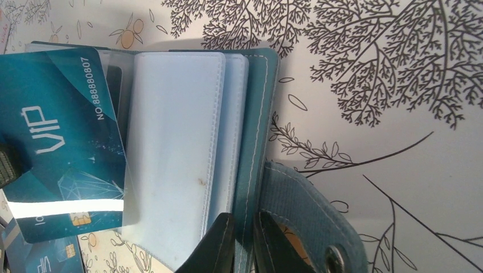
Lining my fingers up with the blue credit card at (59, 124) takes a sideways move of 3 inches left.
You point straight at the card holder at (176, 95) after moving 1 inch left and 2 inches up.
In the gripper's forward direction, the gap from the tips to the blue credit card at (59, 124) measures 1 inch.
